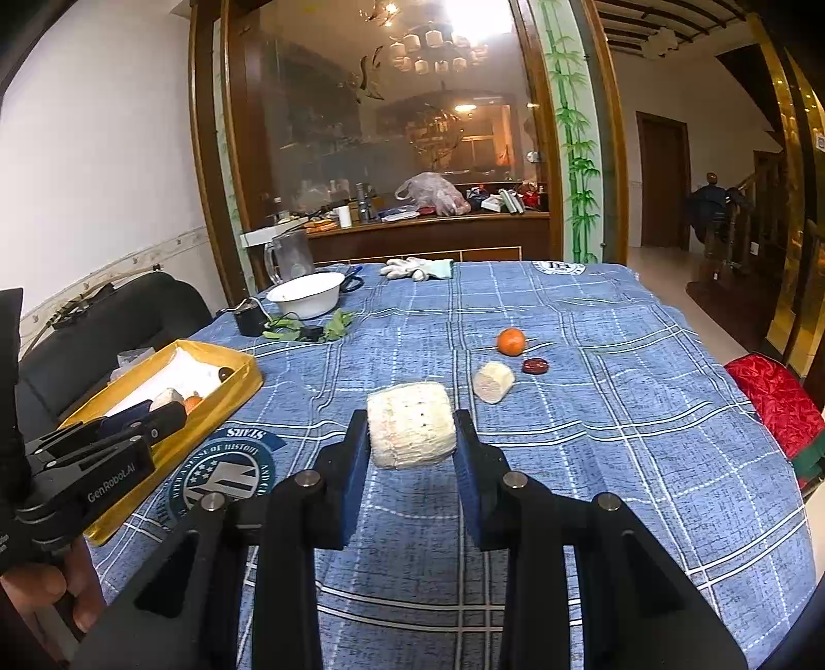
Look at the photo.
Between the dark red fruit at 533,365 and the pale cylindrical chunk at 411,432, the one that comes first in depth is the pale cylindrical chunk.
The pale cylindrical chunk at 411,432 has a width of 2.9 cm.
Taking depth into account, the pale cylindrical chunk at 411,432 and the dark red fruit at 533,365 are 26.6 cm apart.
